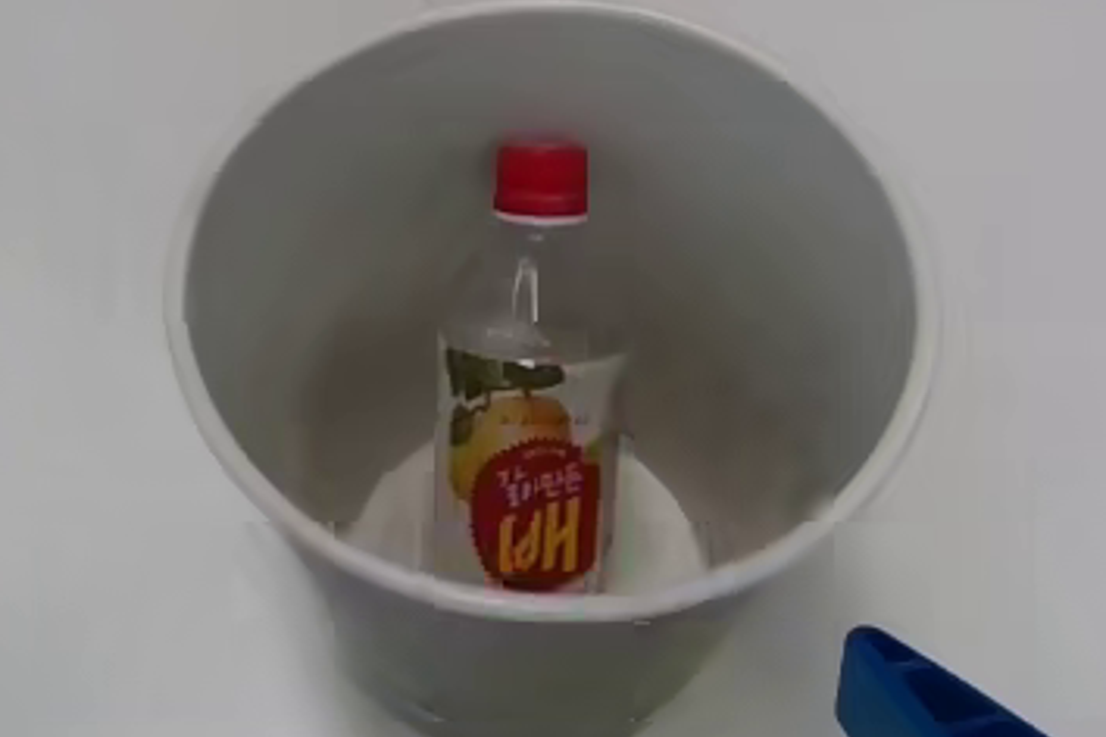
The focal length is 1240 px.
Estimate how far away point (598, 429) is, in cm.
42.5
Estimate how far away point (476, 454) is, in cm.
42.4
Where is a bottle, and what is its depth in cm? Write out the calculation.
Pixel: (526, 441)
Edges: (438, 362), (619, 369)
Size in pixels = sqrt((619 - 438)**2 + (369 - 362)**2) = 181 px
Physical size ~ 6.3 cm
Distance from the camera = focal length * physical size / size in pixels = 1240 * 6.3 / 181 = 43.2 cm
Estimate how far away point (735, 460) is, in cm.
48.6
